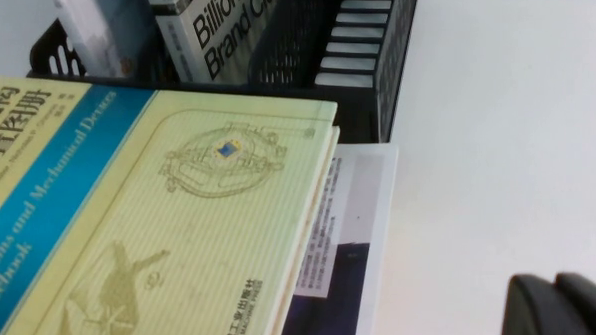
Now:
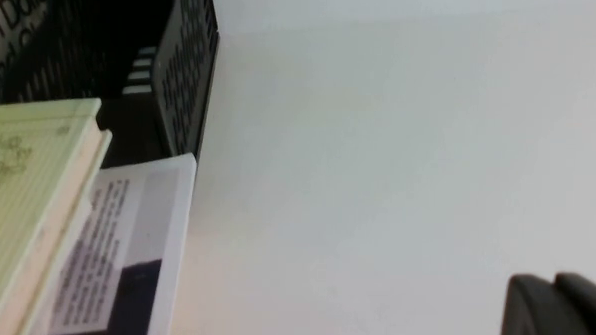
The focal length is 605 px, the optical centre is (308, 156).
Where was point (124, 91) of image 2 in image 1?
[327, 48]
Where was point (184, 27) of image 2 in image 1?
[398, 9]
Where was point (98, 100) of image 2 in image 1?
[335, 105]
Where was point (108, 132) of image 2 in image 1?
[337, 128]
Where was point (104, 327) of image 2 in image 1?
[325, 295]
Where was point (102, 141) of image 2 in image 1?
[333, 137]
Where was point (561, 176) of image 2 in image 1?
out of view
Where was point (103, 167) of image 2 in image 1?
hidden
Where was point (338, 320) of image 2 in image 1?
hidden
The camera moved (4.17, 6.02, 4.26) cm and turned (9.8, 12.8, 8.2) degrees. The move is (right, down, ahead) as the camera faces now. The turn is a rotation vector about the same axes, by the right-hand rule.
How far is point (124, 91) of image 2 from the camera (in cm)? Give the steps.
Same point in image 1: (327, 48)
Lens distortion: small
With the camera's turn undone = (327, 48) rotated by (-9.8, -12.8, -8.2) degrees = (183, 160)
Shift in y = 160 − 91 = 69 px
Pixels from centre = 160 − 156 = 4 px
Depth = (focal length × move down − pixels from centre × move ahead) ÷ shift = (605 × 6.02 − 4 × 4.26) ÷ 69 = (3642.1 − 17.04) ÷ 69 = 3625.06 ÷ 69 = 52.5 cm
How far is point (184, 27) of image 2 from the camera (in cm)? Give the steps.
Same point in image 1: (398, 9)
Lens distortion: small
With the camera's turn undone = (398, 9) rotated by (-9.8, -12.8, -8.2) degrees = (248, 114)
Shift in y = 114 − 27 = 87 px
Pixels from centre = 114 − 156 = -42 px
Depth = (focal length × move down − pixels from centre × move ahead) ÷ shift = (605 × 6.02 − (-42) × 4.26) ÷ 87 = (3642.1 − (-178.92)) ÷ 87 = 3821.02 ÷ 87 = 43.9 cm
